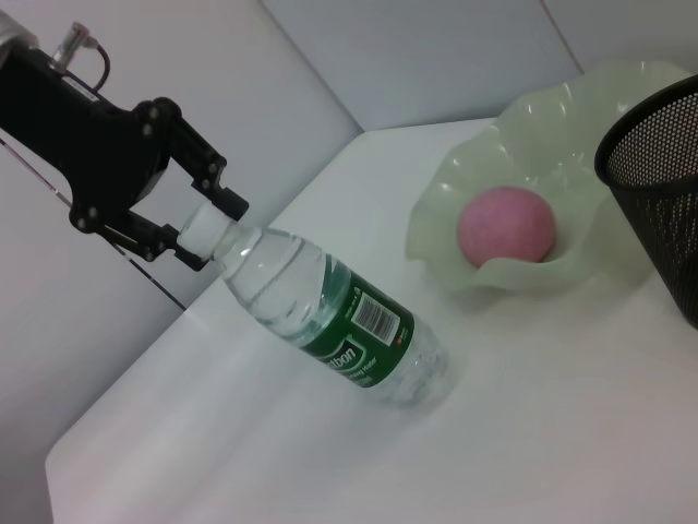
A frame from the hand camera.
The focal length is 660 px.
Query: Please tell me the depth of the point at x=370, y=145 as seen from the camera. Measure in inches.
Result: That's 34.5 in.
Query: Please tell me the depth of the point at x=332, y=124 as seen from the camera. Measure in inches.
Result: That's 36.7 in.
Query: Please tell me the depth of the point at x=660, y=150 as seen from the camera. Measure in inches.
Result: That's 13.2 in.
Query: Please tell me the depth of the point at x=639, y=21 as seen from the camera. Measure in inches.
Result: That's 19.5 in.
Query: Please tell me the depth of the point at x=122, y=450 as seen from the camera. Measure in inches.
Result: That's 26.7 in.
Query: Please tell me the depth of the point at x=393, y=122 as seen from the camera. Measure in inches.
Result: That's 33.9 in.
